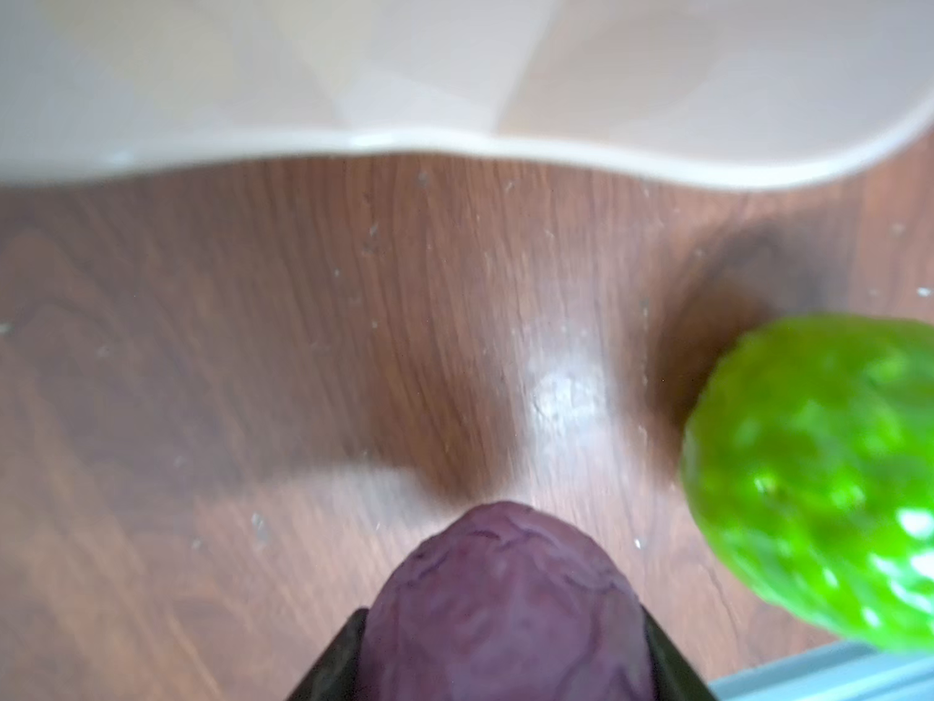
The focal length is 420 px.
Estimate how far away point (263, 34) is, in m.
0.087
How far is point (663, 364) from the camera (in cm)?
13.0
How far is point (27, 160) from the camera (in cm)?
8.8
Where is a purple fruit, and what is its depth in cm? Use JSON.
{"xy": [504, 641], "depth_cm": 6.4}
